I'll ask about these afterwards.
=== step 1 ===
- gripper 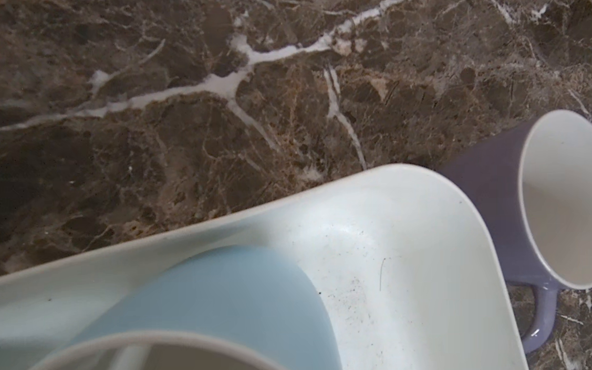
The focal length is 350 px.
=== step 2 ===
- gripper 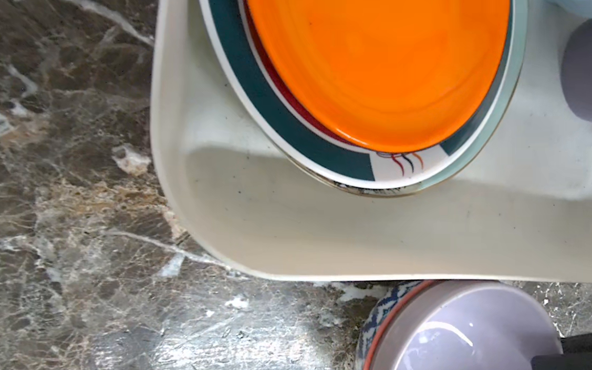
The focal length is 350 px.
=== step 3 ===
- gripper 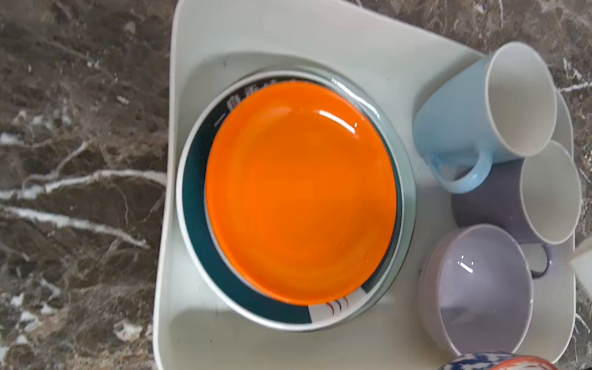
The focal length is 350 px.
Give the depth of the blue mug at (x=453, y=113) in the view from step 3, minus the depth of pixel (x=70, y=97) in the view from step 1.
98 mm

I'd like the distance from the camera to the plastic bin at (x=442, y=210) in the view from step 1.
around 162 mm

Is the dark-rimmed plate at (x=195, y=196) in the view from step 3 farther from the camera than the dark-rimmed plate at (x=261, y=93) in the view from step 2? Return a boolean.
true

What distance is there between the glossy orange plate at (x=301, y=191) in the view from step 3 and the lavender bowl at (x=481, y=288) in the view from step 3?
around 208 mm

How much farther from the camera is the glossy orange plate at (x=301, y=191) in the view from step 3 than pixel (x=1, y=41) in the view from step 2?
84 mm

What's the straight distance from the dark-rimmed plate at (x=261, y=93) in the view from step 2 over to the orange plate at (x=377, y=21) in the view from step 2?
around 72 mm

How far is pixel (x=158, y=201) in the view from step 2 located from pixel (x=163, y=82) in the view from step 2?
around 89 mm

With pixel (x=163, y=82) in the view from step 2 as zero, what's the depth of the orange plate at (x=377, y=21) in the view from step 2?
around 61 mm

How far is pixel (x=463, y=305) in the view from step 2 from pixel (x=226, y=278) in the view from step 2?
around 141 mm

